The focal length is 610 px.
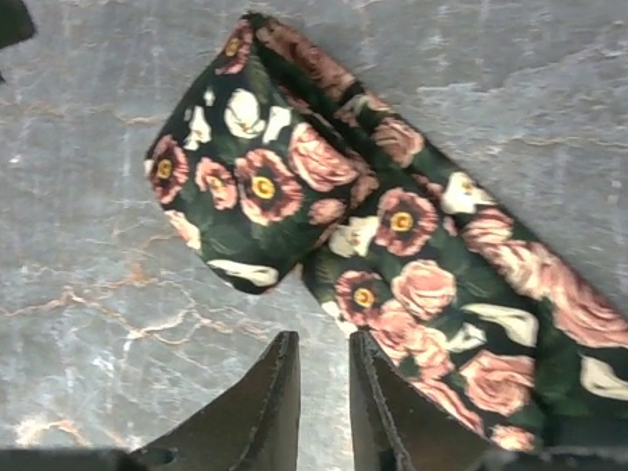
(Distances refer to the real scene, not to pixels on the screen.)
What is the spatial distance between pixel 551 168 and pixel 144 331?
0.18 meters

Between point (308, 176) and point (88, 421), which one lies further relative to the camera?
point (88, 421)

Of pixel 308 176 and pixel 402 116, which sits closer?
pixel 308 176

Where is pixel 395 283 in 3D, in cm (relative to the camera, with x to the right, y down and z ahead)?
(2.8, 1.6, 20.6)

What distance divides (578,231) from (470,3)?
0.287 feet

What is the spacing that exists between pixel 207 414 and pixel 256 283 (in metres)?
0.12

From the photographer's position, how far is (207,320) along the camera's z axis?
0.26 m

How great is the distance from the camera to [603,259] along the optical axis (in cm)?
18.7

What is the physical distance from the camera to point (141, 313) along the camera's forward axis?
0.905 ft

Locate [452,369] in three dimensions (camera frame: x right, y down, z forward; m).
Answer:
(0.047, 0.046, 0.201)

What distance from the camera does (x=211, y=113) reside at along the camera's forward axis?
19.9 centimetres

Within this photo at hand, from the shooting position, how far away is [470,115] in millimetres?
211

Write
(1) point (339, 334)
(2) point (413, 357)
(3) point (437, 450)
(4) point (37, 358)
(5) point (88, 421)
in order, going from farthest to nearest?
(4) point (37, 358), (5) point (88, 421), (1) point (339, 334), (2) point (413, 357), (3) point (437, 450)

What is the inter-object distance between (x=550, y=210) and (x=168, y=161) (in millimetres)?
129

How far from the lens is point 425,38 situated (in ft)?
0.72

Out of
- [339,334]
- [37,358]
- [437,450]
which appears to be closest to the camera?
[437,450]

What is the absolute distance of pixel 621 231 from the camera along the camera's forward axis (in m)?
0.18

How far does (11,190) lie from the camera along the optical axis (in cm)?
32.5

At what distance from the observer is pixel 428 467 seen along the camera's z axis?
2.66 inches

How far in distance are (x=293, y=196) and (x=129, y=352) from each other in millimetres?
135

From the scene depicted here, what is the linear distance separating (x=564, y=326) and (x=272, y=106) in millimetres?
113

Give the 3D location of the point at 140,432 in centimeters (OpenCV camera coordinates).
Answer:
(-7.9, 9.0, 27.2)
